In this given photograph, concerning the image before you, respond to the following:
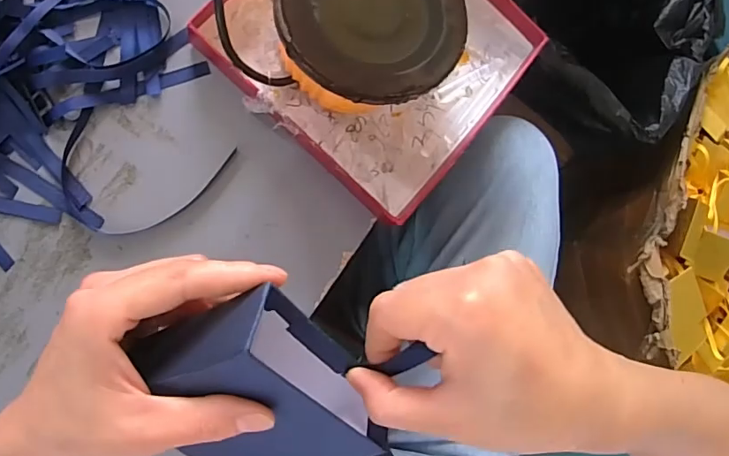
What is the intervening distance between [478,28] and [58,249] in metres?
0.345

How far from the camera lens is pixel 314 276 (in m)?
0.361

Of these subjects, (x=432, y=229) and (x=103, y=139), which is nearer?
(x=103, y=139)

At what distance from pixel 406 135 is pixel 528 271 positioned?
7.09 inches

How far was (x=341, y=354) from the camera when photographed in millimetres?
243

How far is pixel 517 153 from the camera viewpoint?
0.476m

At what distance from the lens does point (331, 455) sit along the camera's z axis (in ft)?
0.752

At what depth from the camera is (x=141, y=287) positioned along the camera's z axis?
0.190 meters

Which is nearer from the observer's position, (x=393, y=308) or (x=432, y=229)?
(x=393, y=308)

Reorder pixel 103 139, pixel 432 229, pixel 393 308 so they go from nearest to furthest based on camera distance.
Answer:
pixel 393 308 < pixel 103 139 < pixel 432 229

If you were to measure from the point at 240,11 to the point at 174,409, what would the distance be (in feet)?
0.903

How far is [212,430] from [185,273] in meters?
0.061

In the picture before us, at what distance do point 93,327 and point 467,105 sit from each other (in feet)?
0.982

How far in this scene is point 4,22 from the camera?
306 mm

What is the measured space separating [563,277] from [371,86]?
76.3 cm

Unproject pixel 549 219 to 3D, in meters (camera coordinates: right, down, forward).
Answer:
(0.171, -0.006, 0.486)

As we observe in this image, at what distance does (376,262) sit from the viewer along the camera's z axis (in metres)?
0.590

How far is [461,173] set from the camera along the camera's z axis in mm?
491

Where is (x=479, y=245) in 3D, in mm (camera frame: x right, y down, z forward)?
(101, 16, 473)

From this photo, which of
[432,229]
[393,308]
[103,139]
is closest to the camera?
[393,308]

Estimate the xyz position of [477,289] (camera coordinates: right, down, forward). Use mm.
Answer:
(42, 23, 200)

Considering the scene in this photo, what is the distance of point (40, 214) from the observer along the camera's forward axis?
12.30 inches
